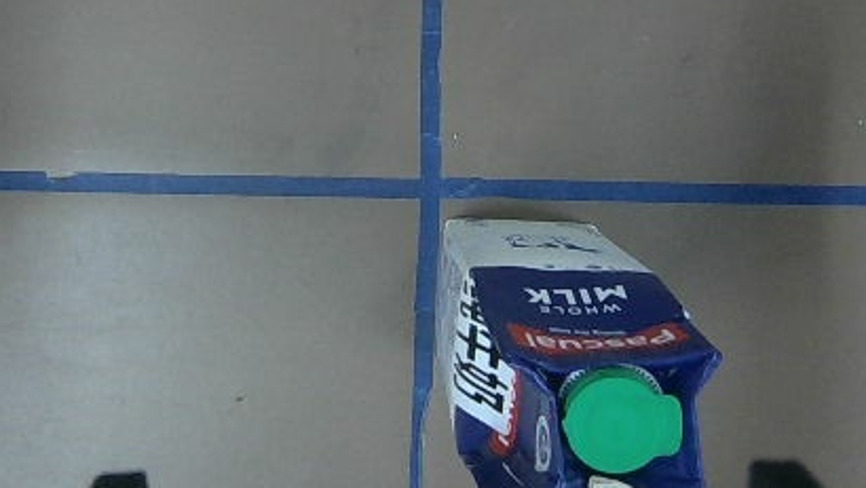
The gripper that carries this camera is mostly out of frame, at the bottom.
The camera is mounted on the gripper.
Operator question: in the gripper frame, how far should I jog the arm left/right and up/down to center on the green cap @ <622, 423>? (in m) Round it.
right: 0.06 / down: 0.05

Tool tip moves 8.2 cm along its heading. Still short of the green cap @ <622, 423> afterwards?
yes

